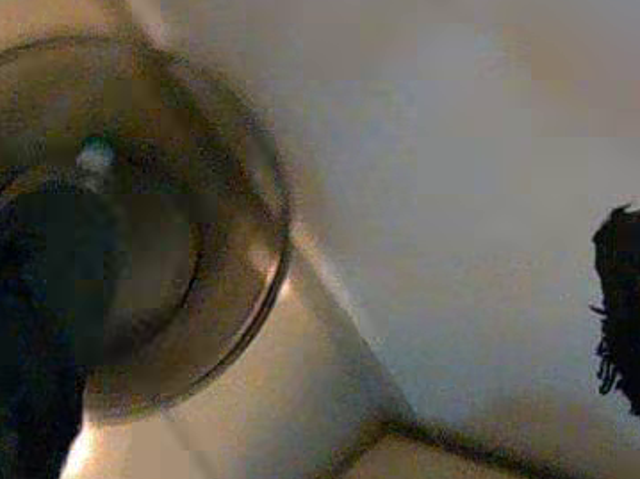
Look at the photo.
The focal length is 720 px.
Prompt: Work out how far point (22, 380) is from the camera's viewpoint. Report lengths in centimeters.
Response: 6.9 centimeters

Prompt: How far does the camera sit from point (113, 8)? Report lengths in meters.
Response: 0.672 meters

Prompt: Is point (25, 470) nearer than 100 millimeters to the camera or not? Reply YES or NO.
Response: YES

